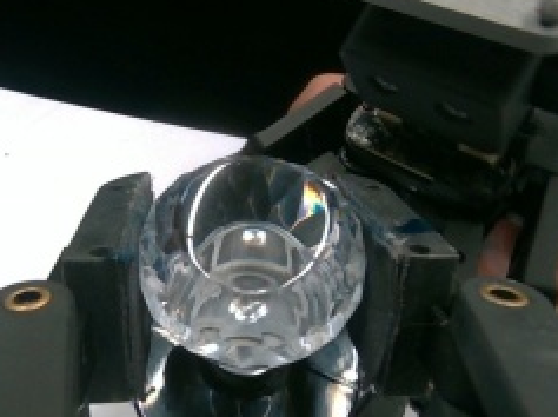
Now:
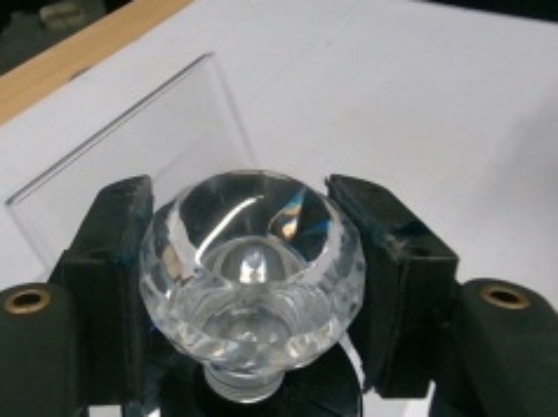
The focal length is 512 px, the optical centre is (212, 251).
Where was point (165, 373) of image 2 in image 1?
moved
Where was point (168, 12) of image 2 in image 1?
out of view
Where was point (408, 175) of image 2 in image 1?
hidden
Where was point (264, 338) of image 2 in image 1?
moved
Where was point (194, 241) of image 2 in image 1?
moved
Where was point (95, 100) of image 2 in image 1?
out of view
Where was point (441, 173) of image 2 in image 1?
hidden
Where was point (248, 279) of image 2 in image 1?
moved
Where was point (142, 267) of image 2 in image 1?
moved
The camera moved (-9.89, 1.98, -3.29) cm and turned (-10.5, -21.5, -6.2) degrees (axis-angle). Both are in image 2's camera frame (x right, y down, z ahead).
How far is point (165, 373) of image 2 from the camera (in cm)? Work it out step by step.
Match in image 1: it moved, so can't triangulate
Depth: about 11.1 cm
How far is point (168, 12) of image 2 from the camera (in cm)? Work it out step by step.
Match in image 1: out of view, so can't triangulate
Depth: about 56.2 cm
